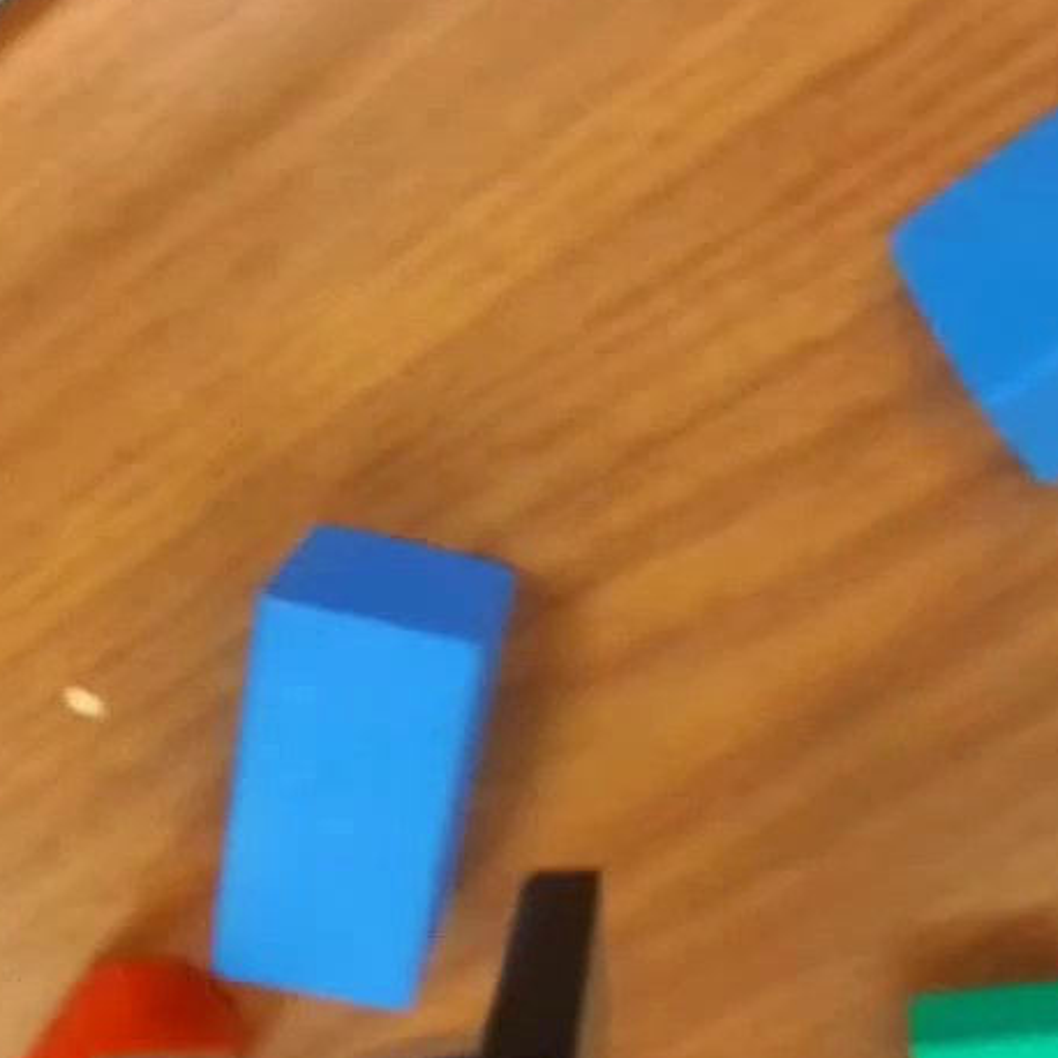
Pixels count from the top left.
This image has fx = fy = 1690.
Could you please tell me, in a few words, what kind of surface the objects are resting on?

A brown wood-grain surface

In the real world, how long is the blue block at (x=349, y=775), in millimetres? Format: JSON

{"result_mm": 65}

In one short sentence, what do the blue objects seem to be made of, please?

They seem to be made of a smooth, hard material, such as plastic or painted wood.

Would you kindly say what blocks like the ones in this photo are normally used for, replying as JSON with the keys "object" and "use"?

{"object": "block", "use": "stacking and building"}

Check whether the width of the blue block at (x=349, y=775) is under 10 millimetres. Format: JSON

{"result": false}

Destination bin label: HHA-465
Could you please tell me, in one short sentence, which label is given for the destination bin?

The destination bin's label is HHA-465.

